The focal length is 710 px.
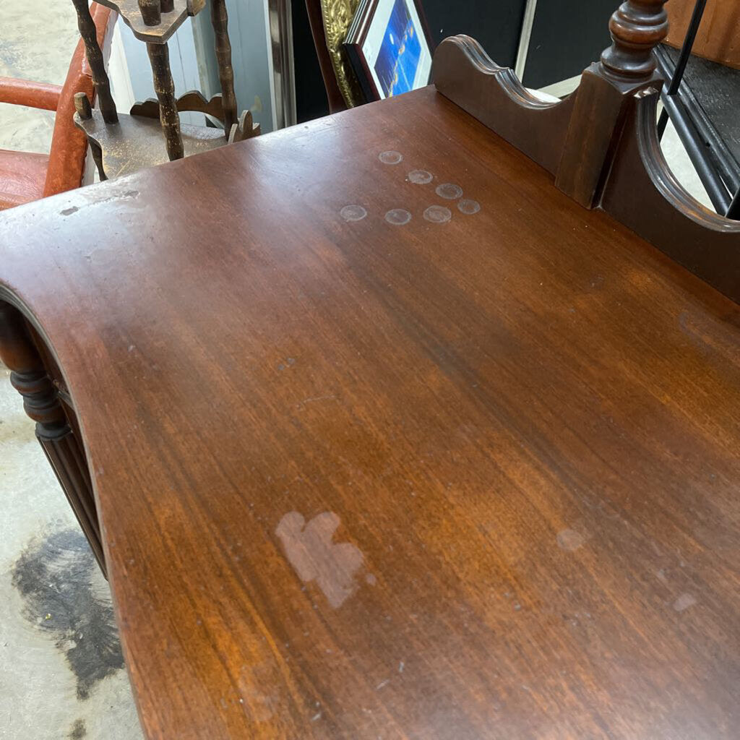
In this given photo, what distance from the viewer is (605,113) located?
673mm

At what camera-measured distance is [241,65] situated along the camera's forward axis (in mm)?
1864

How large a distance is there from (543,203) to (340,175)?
22 centimetres

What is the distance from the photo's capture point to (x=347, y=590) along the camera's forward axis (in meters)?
0.44

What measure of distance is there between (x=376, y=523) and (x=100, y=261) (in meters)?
0.38

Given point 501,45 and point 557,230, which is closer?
point 557,230

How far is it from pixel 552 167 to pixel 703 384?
31 cm

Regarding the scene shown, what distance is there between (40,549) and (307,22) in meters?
1.24

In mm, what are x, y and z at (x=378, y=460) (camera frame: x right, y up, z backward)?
(6, -65, -509)

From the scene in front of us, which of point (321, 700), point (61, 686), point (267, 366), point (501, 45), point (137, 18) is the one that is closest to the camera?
point (321, 700)

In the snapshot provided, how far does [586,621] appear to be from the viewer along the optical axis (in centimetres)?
43

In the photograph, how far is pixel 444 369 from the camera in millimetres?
574

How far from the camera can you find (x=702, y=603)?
0.44 m

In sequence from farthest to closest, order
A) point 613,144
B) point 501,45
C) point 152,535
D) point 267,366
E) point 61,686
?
point 501,45
point 61,686
point 613,144
point 267,366
point 152,535

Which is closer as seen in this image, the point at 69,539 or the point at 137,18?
the point at 137,18

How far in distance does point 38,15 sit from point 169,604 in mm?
3671

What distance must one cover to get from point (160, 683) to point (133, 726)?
85cm

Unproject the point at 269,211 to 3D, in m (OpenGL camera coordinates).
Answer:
(-0.10, 0.16, -0.72)

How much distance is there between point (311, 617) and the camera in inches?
16.8

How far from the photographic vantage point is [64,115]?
4.33 ft

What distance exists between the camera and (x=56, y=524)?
1.35 m

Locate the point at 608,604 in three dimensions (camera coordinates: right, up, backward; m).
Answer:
(0.15, -0.14, -0.43)

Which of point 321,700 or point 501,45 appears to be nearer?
point 321,700
